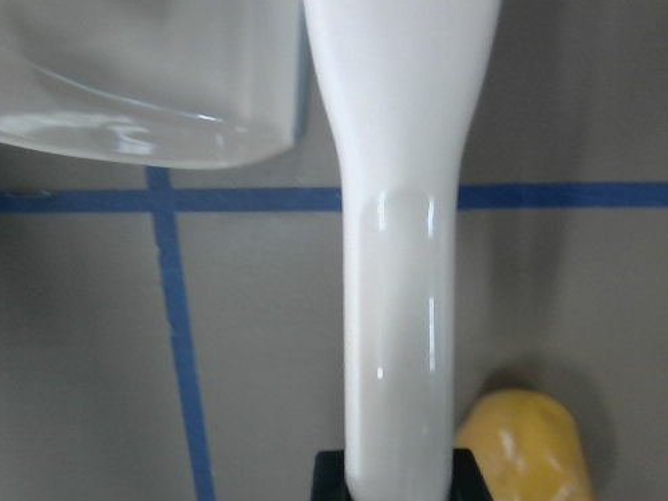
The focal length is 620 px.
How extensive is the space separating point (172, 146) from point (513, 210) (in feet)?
0.423

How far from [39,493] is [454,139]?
0.298 metres

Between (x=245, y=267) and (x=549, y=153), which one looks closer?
(x=549, y=153)

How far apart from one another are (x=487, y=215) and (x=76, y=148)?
150 millimetres

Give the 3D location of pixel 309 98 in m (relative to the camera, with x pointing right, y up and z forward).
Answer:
(-0.009, 0.055, 0.226)

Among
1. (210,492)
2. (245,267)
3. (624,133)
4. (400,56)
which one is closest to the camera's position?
(400,56)

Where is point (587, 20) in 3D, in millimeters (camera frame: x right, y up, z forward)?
(84, 76, 205)

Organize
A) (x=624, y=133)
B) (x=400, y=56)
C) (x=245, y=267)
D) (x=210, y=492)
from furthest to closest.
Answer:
(x=210, y=492), (x=245, y=267), (x=624, y=133), (x=400, y=56)

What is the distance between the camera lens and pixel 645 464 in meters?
0.271

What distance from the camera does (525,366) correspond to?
0.259 m

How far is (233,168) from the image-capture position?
24.0cm

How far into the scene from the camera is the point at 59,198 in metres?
0.253

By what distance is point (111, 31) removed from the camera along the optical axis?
0.221 metres

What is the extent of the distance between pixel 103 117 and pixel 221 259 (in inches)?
2.73

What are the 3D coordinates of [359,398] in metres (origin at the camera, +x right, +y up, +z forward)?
(0.005, -0.032, 0.133)

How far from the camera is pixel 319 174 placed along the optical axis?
237 mm

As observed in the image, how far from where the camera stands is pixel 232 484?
0.989 ft

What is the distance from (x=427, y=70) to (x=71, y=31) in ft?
0.507

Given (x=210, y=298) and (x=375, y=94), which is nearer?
(x=375, y=94)

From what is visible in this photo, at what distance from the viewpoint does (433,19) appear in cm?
12.3

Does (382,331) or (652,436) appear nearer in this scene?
(382,331)

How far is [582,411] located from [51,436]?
24.9cm

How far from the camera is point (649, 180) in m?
0.223
